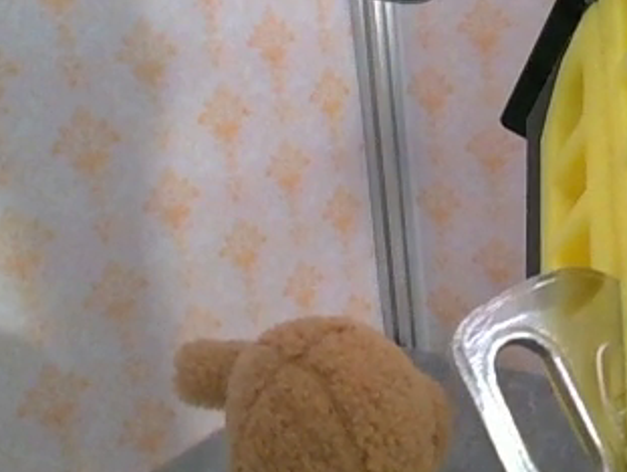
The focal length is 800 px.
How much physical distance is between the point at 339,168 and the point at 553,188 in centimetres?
76.9

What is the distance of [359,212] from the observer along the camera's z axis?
894 millimetres

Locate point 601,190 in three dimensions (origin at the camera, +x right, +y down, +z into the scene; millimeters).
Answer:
(31, -5, 82)

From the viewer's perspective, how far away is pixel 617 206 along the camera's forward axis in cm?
7.7

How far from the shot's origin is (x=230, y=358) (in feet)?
1.44

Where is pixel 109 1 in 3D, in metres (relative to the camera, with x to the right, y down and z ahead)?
(-0.158, -0.184, 0.652)

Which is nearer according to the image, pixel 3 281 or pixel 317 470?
pixel 317 470

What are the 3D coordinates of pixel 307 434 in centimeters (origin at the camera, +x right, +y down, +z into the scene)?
(-0.2, 9.0, 35.8)

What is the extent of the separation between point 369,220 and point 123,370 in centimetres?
34.0

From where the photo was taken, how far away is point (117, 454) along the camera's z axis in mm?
686

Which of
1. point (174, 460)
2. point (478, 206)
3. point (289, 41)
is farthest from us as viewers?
point (478, 206)

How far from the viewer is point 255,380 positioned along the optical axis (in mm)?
384

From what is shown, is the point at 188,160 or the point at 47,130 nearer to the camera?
the point at 47,130

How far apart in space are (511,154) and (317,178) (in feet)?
0.66

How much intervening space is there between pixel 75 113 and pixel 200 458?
313 millimetres

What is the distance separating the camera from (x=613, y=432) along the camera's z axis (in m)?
0.07

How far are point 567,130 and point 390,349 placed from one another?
295 millimetres

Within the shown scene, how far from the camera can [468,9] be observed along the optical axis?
2.597 ft

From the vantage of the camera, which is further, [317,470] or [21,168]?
[21,168]

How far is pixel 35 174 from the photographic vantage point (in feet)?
2.03

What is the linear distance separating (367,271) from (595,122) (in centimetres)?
83.1

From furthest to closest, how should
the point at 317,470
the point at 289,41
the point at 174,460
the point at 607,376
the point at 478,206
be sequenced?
the point at 478,206 → the point at 289,41 → the point at 174,460 → the point at 317,470 → the point at 607,376

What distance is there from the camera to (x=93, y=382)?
66.7 centimetres
